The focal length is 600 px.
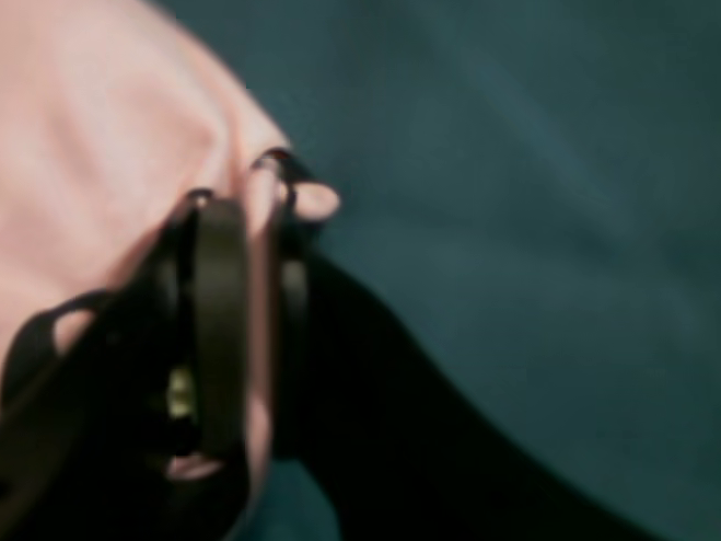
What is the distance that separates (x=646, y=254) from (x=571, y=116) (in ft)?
0.097

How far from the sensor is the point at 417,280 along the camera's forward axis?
12.8 centimetres

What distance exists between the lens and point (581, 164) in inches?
4.87

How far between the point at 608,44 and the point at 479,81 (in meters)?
0.024

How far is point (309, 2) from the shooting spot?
13.6cm

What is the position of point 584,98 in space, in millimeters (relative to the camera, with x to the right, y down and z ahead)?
(42, -33, 126)

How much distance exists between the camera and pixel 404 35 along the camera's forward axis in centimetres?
13.3

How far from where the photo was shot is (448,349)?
0.412ft

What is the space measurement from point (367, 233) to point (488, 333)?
0.031 meters

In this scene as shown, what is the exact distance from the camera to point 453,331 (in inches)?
4.94

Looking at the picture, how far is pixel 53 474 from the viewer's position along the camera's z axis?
56mm

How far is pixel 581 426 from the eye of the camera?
12.0 cm

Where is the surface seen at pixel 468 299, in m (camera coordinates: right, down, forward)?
(0.020, 0.006, 0.125)

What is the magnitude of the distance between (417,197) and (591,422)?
5.3cm

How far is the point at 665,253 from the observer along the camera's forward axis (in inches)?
4.71

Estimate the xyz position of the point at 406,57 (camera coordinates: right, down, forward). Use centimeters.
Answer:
(0.9, -4.5, 13.2)

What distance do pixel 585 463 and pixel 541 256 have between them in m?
0.039

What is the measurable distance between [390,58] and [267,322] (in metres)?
0.069
